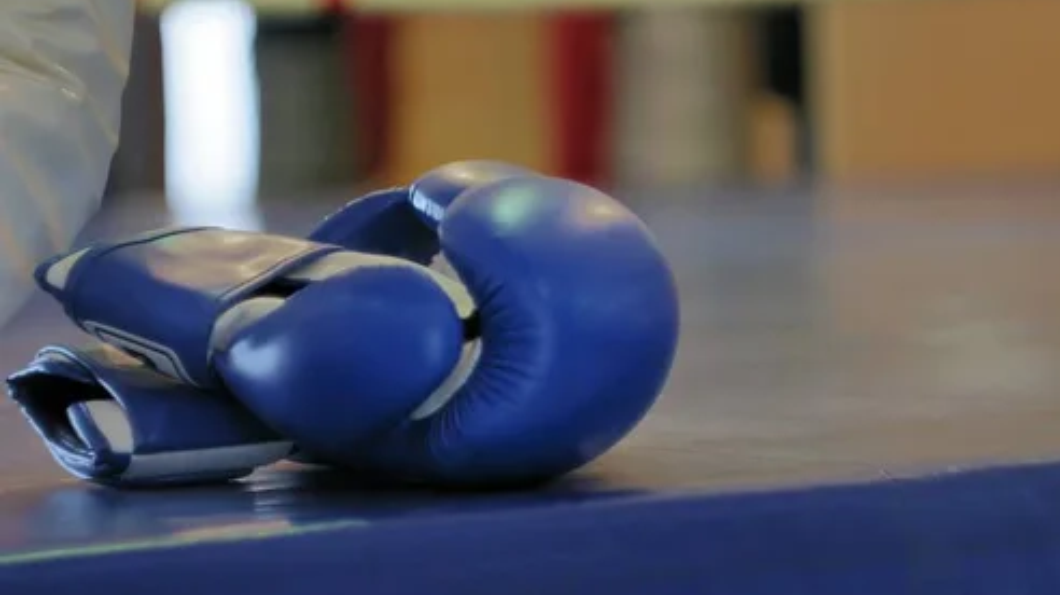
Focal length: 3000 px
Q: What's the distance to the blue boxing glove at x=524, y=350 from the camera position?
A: 1.41 m from the camera.
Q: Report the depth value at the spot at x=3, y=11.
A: That's 1.54 m.
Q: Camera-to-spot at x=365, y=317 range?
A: That's 1.40 m.
